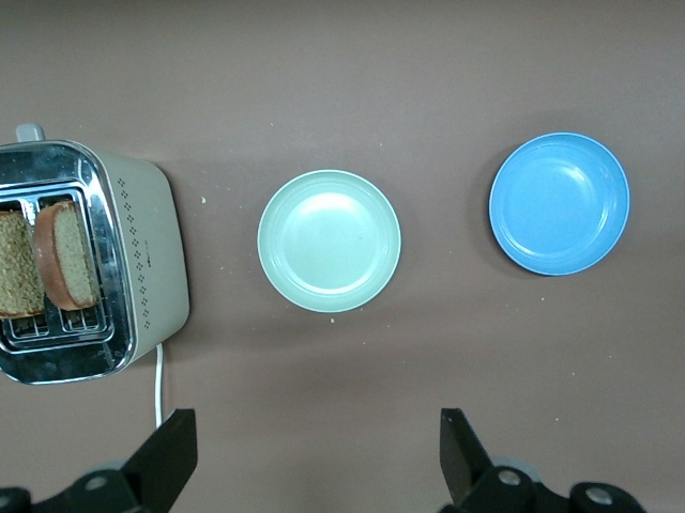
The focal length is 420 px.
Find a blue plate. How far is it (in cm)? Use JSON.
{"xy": [559, 203], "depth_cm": 58.2}
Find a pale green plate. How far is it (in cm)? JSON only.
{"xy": [329, 241], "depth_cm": 58.8}
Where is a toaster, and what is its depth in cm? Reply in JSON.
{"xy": [146, 257], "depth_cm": 46.8}
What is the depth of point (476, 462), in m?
0.11
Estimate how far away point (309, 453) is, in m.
0.63
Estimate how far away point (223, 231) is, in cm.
59.3
